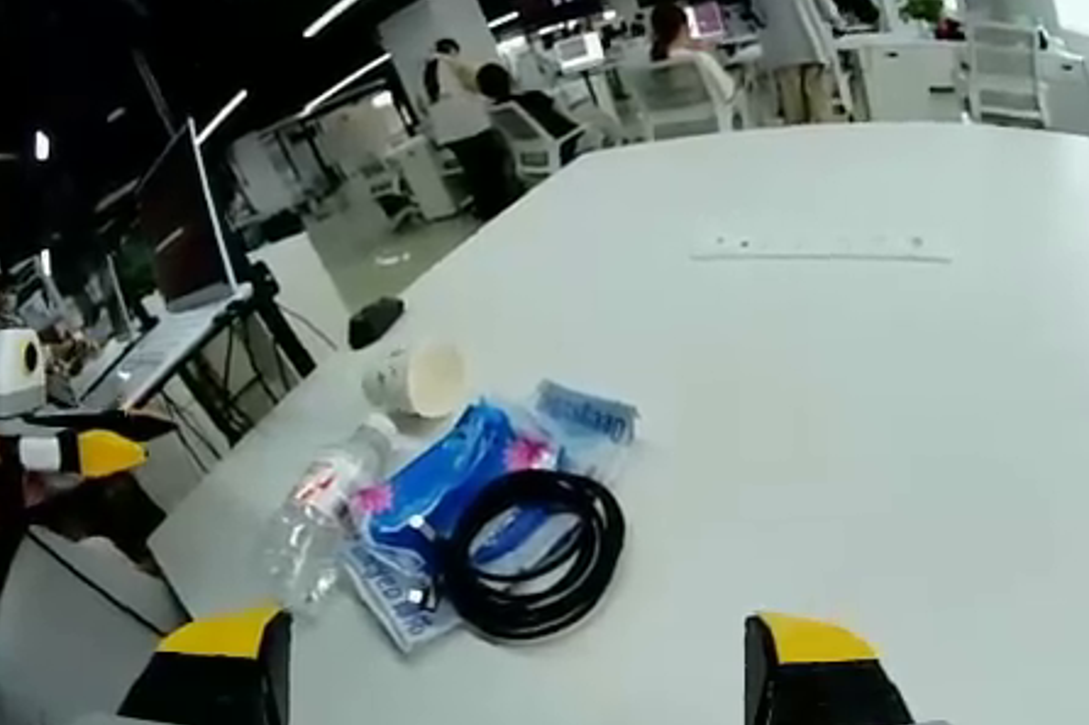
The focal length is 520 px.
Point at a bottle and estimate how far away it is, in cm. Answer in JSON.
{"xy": [301, 543], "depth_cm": 35.6}
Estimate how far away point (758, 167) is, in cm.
70.9
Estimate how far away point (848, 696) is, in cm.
6.1
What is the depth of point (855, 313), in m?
0.357
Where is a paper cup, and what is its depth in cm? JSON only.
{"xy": [416, 379], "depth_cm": 44.2}
